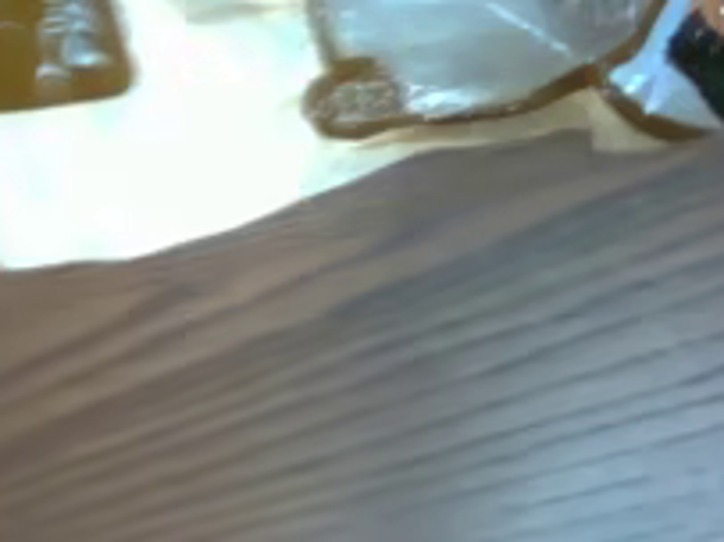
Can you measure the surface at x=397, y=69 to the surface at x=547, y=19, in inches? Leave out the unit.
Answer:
1.4
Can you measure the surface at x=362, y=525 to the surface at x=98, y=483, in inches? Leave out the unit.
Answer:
3.4
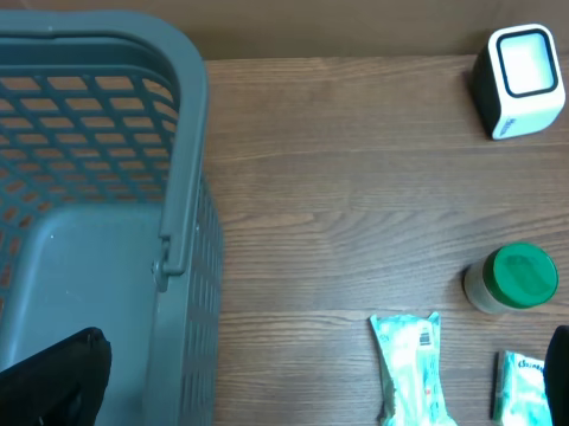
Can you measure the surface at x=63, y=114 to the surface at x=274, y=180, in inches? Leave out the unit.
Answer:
10.0
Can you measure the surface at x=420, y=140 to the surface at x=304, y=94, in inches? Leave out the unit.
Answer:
7.1
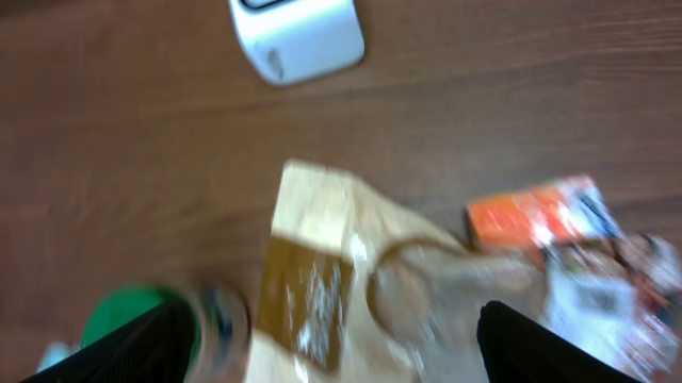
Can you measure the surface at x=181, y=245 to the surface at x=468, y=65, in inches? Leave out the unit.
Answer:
10.9
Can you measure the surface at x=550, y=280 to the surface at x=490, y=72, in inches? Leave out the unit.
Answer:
6.0
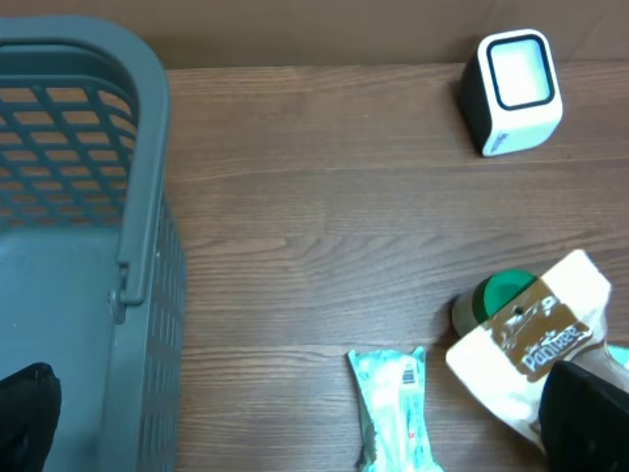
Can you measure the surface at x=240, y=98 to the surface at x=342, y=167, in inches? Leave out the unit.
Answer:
6.6
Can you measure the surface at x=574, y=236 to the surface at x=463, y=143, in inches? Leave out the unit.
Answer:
6.8
